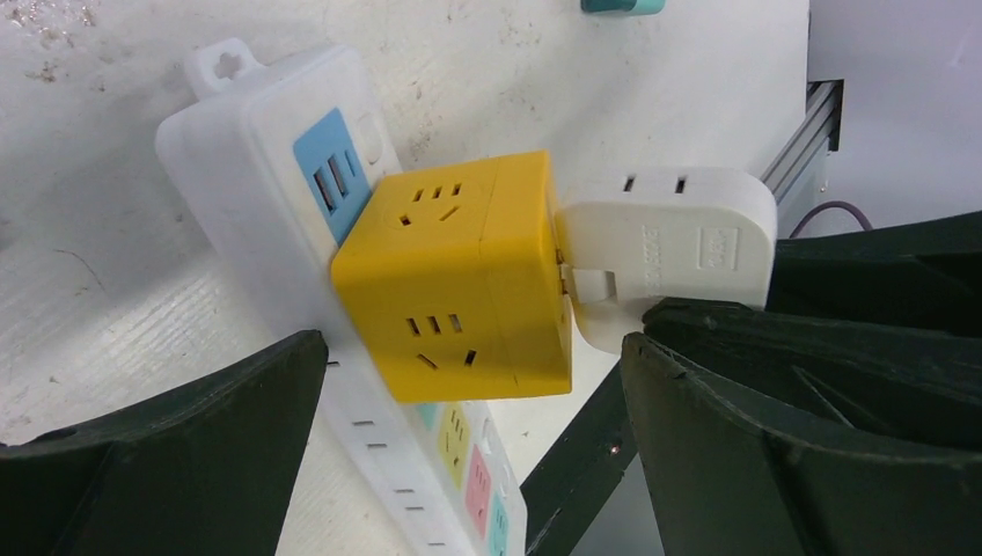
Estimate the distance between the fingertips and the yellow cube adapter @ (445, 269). 2.9 centimetres
